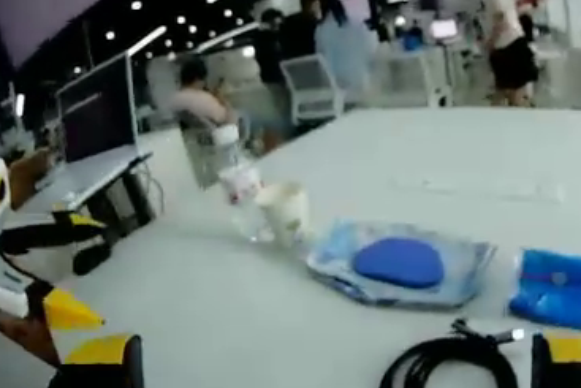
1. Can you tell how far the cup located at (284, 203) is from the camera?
0.425 meters.
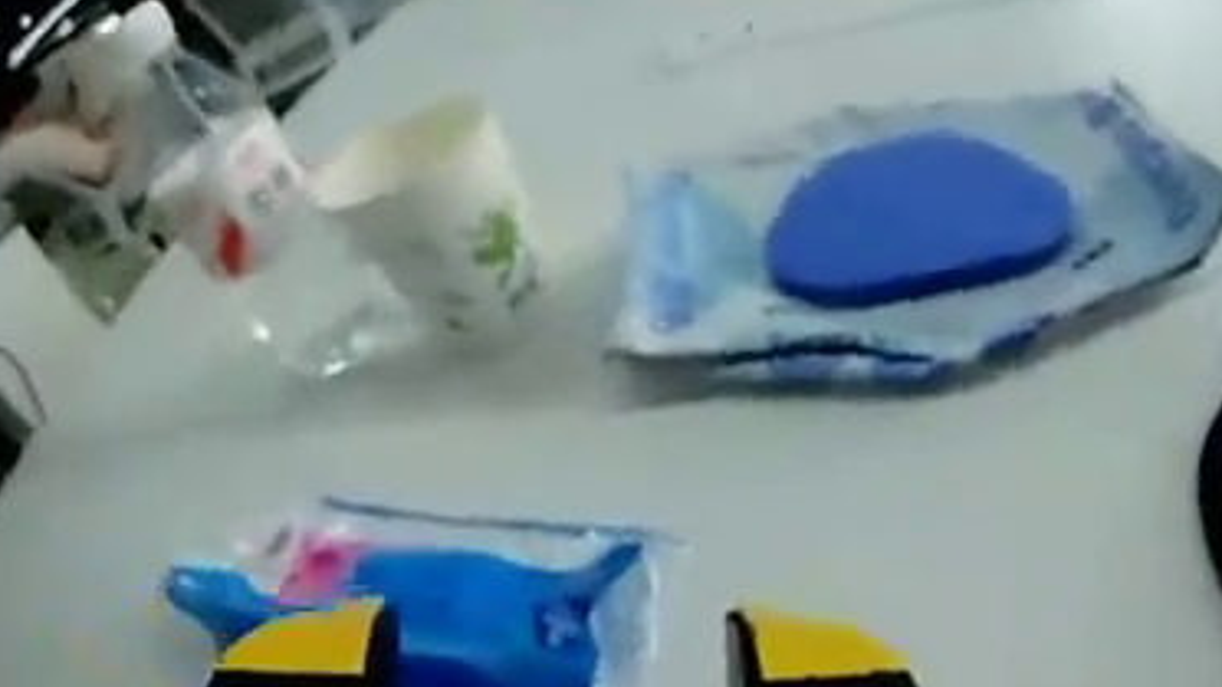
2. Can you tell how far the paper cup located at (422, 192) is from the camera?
0.218 meters.
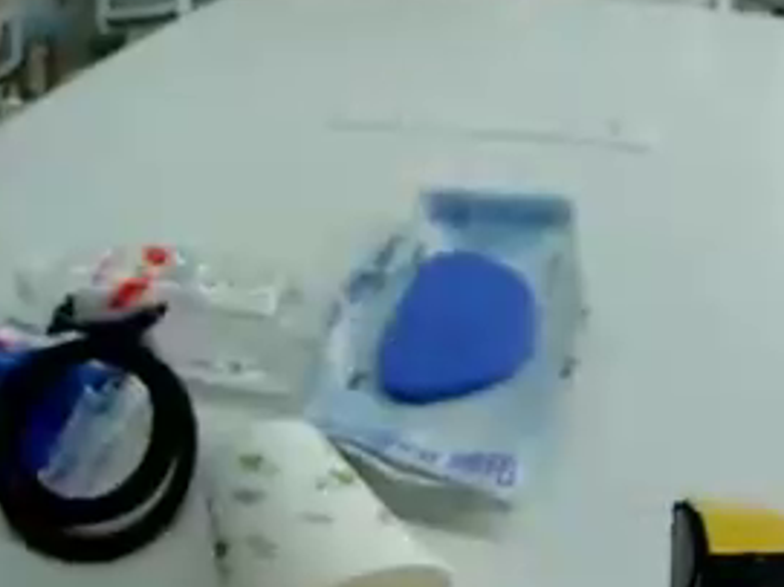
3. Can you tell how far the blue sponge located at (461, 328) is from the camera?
0.297 meters.
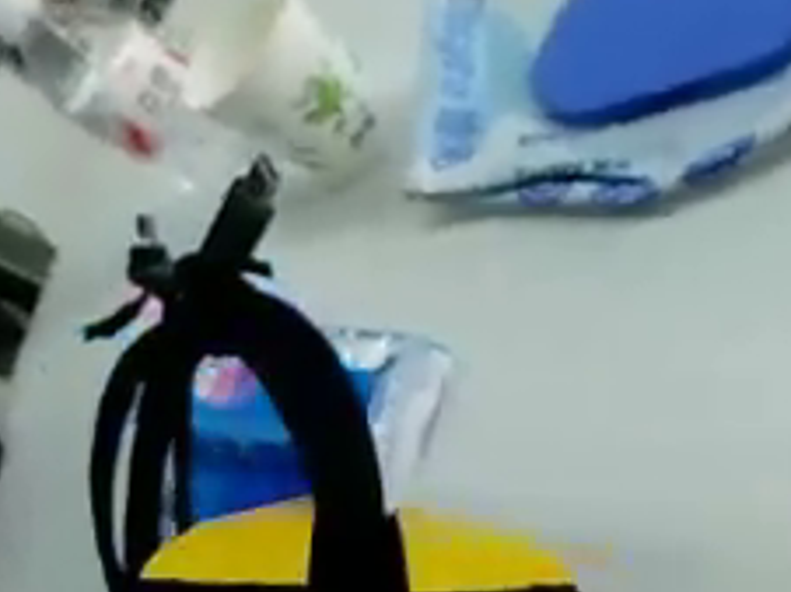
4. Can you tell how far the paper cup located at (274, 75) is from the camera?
0.302 meters.
